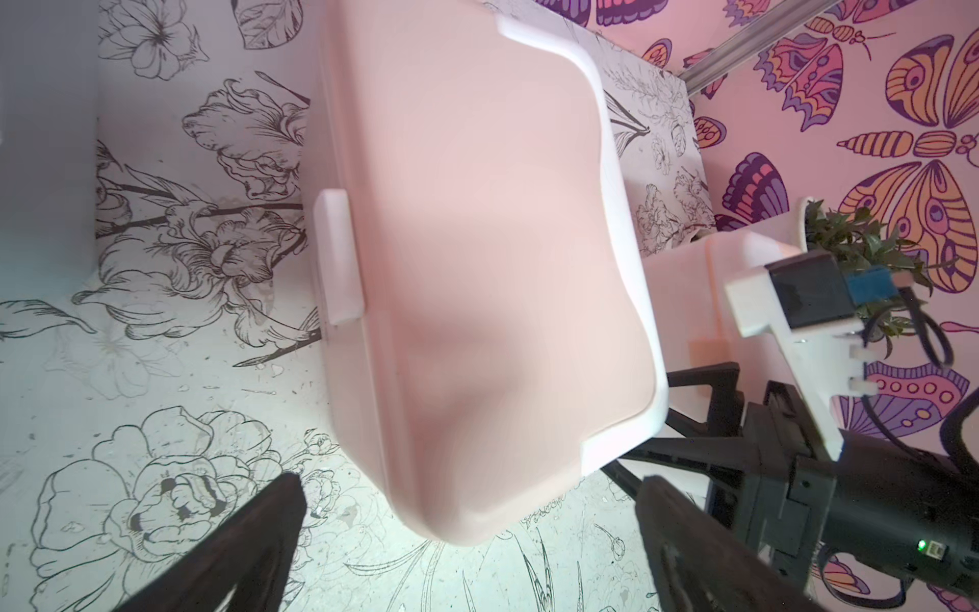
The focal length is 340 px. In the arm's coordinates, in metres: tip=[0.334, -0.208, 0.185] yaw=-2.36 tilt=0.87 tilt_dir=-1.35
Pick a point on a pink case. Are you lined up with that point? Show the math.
Pink case: pixel (508, 273)
Going straight down, the gripper lands at: (345, 434)
Offset right in the picture ≈ 0.025 m
Offset up in the picture ≈ 0.068 m
Picture right, in the arm's axes = (cos(yaw), sin(yaw)) = (cos(-2.36), sin(-2.36)) = (-0.710, -0.704)
Picture up, in the arm's axes = (-sin(yaw), cos(yaw)) = (0.704, -0.710)
Move = offset right × picture right + offset up × picture up = 0.025 × (-0.710, -0.704) + 0.068 × (0.704, -0.710) = (0.030, -0.066) m
Target = tip + move = (0.334, -0.208) + (0.030, -0.066) = (0.364, -0.274) m
Length of the move = √(0.030² + (-0.066)²) = 0.072 m
Lined up (within 0.02 m)? 0.072 ≥ 0.02, so no
